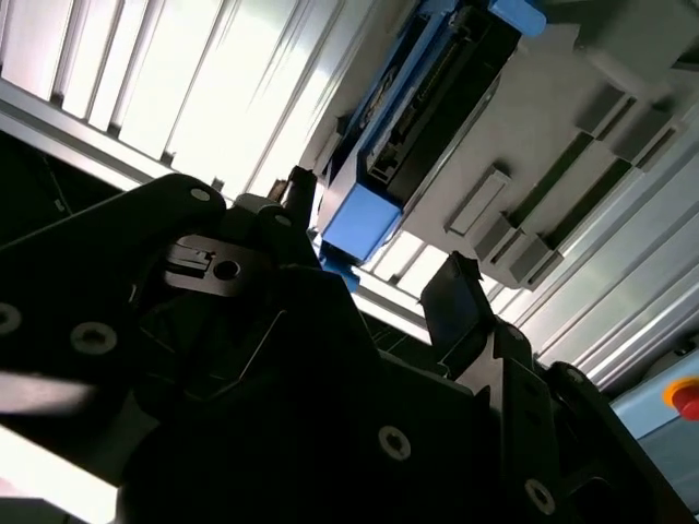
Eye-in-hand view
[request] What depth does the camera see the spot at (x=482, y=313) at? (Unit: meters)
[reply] 0.121
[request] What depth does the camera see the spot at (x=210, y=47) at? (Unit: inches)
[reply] 10.8
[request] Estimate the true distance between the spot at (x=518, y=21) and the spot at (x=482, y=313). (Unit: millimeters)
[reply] 85
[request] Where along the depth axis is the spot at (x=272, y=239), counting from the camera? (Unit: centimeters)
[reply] 10.5
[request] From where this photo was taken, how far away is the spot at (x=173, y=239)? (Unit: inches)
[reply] 3.5
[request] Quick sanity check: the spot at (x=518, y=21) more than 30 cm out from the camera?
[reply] no
